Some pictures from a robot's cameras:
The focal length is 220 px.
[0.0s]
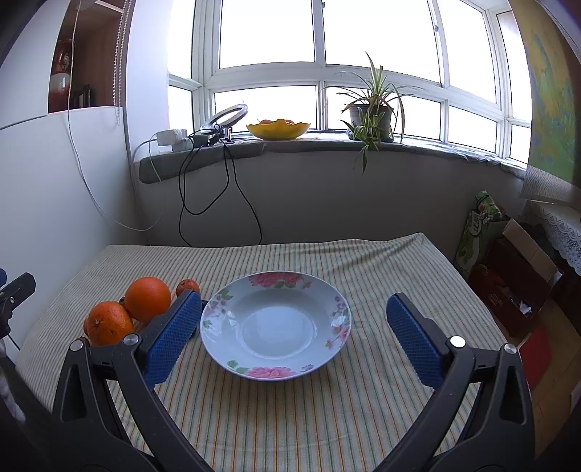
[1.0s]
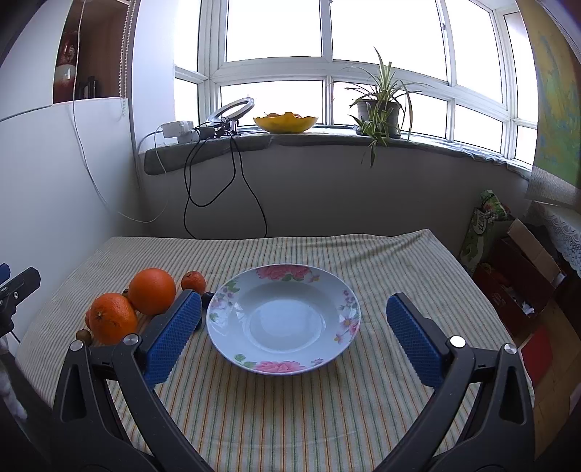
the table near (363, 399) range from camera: 0.163 m
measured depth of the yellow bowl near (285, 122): 0.557 m
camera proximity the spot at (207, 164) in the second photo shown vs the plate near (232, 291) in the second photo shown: the plate near (232, 291) in the second photo shown
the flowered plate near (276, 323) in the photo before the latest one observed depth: 0.272 m
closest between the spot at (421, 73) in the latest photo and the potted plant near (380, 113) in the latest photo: the potted plant near (380, 113) in the latest photo
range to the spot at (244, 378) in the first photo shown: 0.199 m
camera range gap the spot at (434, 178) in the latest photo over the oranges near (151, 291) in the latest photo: 0.344 m
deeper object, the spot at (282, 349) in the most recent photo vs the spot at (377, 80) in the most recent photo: the spot at (377, 80) in the most recent photo
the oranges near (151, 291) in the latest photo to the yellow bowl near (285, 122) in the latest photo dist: 0.512 m
